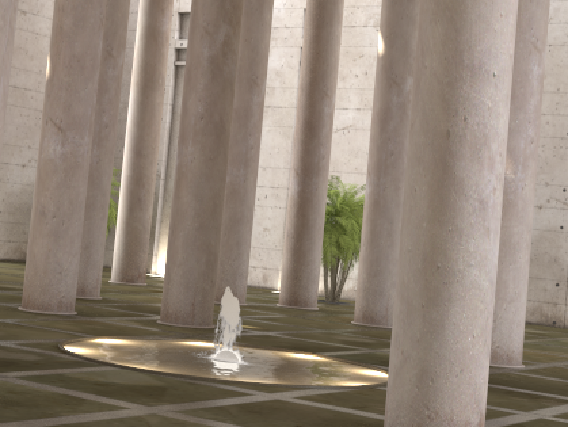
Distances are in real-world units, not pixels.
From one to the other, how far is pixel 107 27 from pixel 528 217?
8839 mm

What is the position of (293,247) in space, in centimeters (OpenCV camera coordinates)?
(19, 69, 2493)

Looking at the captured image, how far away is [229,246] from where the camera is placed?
78.6 ft

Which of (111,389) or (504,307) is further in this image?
(504,307)

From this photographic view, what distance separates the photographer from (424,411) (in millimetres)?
9589

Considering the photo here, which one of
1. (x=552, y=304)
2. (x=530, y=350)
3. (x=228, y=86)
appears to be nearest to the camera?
(x=228, y=86)

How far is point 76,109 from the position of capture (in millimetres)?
17928

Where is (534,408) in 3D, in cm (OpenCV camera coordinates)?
(257, 199, 1266)

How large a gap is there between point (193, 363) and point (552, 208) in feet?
51.5

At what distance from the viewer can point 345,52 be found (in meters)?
30.5

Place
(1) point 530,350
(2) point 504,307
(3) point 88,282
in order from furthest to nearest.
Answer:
(3) point 88,282 > (1) point 530,350 > (2) point 504,307

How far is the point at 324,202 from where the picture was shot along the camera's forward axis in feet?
82.4

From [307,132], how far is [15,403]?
15.9 meters

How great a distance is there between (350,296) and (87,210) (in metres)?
10.0

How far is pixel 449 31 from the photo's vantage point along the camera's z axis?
965 cm

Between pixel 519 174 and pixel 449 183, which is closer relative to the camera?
pixel 449 183

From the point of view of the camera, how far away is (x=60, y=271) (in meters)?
17.9

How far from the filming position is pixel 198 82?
59.2 ft

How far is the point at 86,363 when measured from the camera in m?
12.5

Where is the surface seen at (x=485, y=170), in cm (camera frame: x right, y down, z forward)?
(160, -35, 964)

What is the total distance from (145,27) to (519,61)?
12.7m

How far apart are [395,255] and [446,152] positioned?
1251 centimetres

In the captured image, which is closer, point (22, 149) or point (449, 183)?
point (449, 183)
